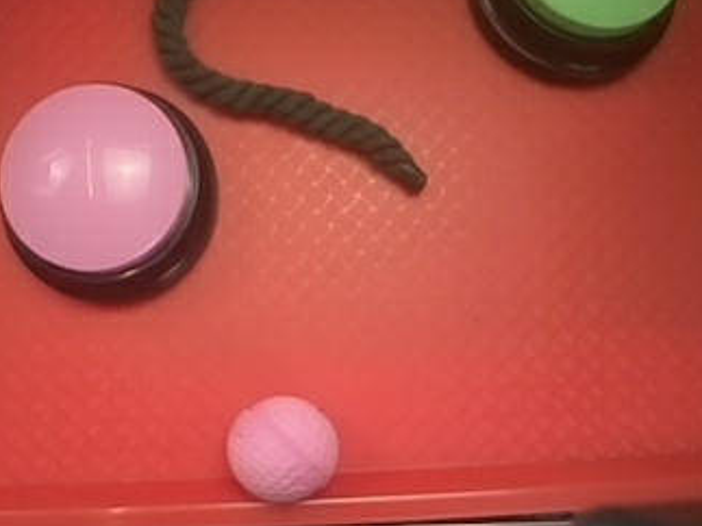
Depth reading at the spot at pixel <459, 274>?
Answer:
0.301 metres
Depth reading at the spot at pixel <107, 437>?
Answer:
0.275 metres
Depth reading at the spot at pixel <211, 283>?
Answer:
0.291 metres
Depth reading at the spot at pixel <605, 53>?
Answer:
0.307 metres
